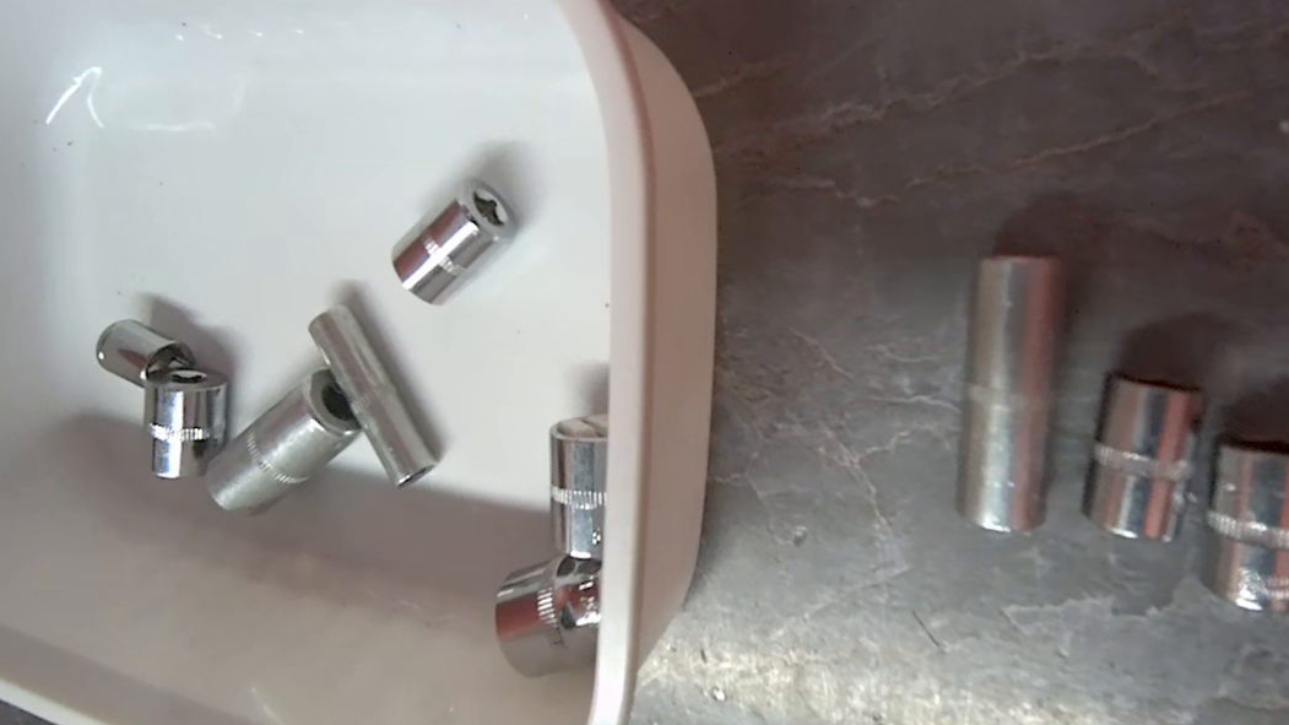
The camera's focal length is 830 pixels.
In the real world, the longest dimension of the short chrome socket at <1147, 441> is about 2.6 centimetres.
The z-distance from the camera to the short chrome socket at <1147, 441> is 14.4 centimetres.
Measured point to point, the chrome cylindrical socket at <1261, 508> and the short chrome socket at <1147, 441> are 2.0 centimetres apart.
